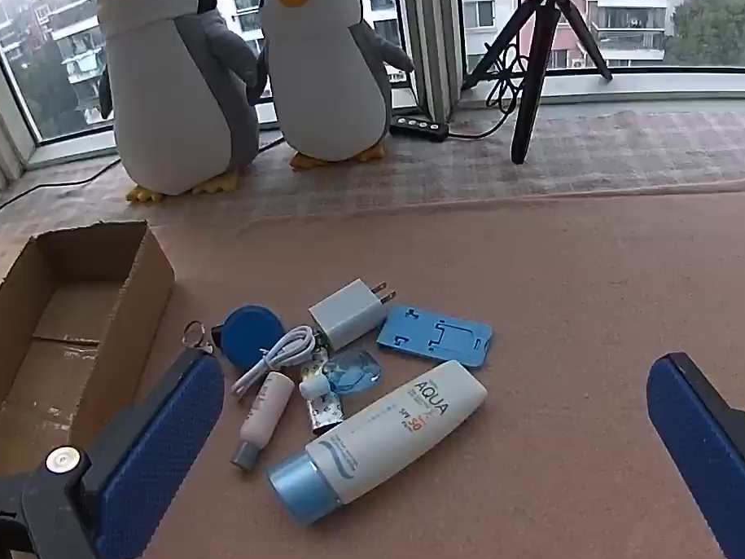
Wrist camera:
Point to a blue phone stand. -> (436,336)
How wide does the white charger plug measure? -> 53mm
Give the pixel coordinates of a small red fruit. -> There isn't a small red fruit in this view.
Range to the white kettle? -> No white kettle in view, so I can't say.
